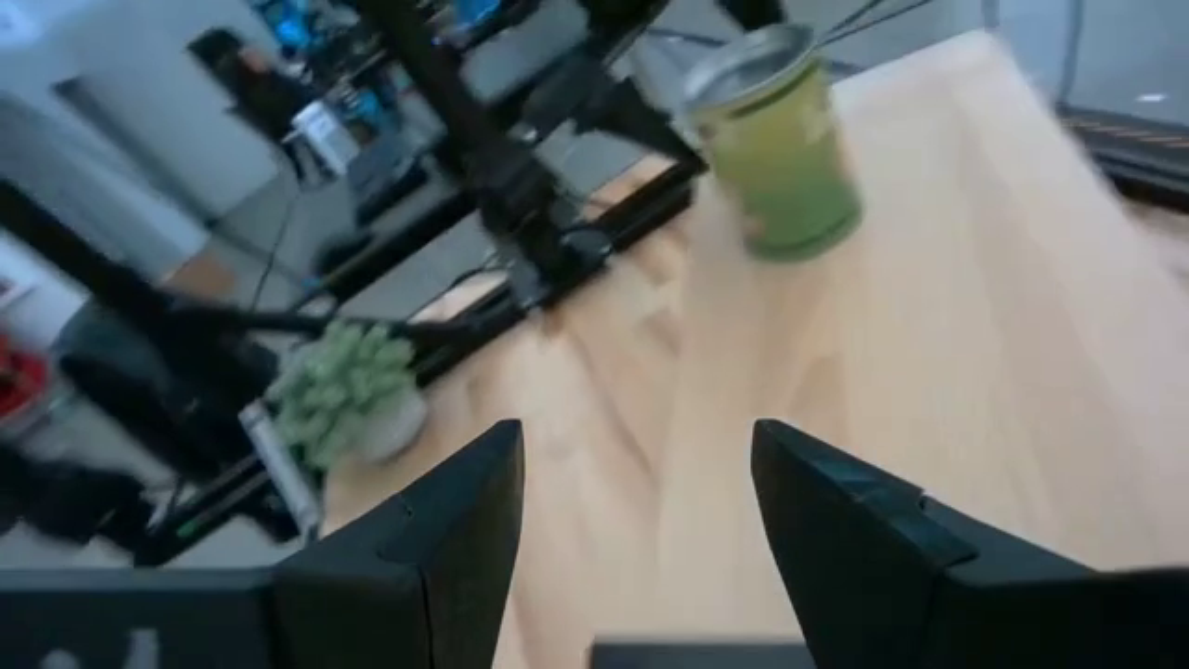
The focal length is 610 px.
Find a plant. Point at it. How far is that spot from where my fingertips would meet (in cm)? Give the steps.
Where the fingertips would meet: at (649, 442), depth ≈ 10.9 cm
Plant: at (348, 372), depth ≈ 58.2 cm
Forward = object depth - fingertip depth = 58.2 - 10.9 = 47.3 cm
Right of the fingertips ≈ -24.5 cm
Down from the fingertips ≈ 1.4 cm
Distance = sqrt(forward^2 + right^2 + down^2) = sqrt(47.3^2 + (-24.5)^2 + 1.4^2) = 53.3 cm
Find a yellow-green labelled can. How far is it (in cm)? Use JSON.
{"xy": [757, 86], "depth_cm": 28.7}
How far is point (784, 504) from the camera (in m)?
0.093
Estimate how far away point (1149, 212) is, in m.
0.404
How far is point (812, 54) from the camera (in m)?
0.292
